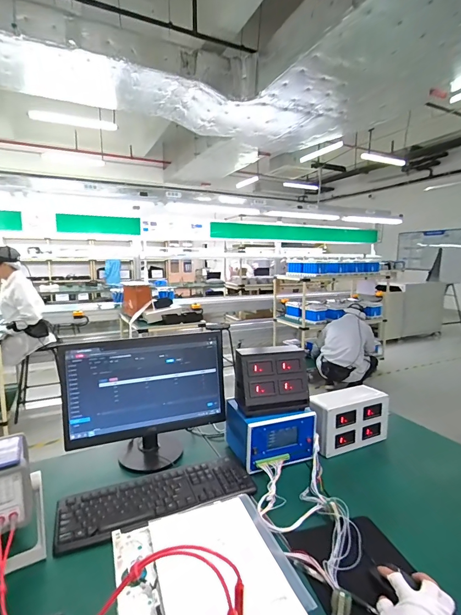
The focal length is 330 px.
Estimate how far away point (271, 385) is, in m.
0.908
